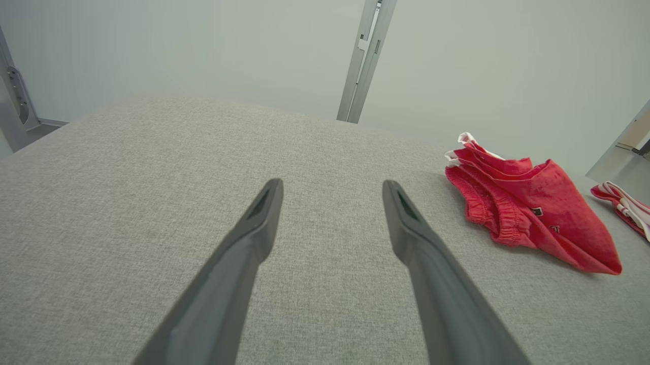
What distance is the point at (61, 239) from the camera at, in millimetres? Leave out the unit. 180
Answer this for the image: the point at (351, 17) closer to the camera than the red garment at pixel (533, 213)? Nope
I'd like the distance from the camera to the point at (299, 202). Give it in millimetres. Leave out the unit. 259
